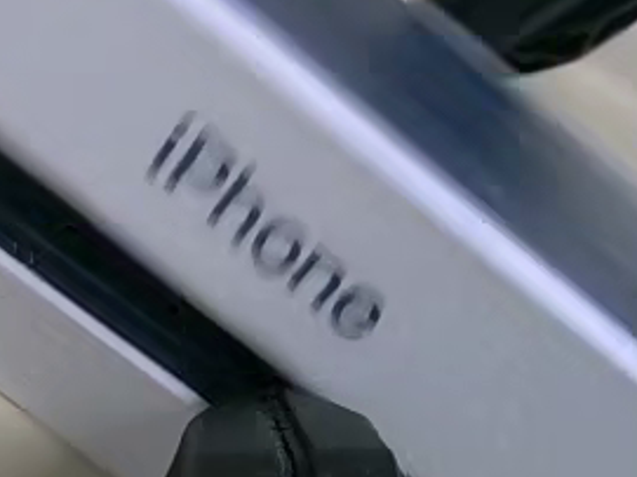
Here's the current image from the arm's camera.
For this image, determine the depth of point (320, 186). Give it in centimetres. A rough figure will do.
9 centimetres
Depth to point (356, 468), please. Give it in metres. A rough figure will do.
0.07 metres
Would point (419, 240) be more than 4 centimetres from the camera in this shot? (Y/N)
Y
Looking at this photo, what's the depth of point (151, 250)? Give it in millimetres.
91 millimetres
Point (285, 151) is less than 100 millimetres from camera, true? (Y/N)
Y
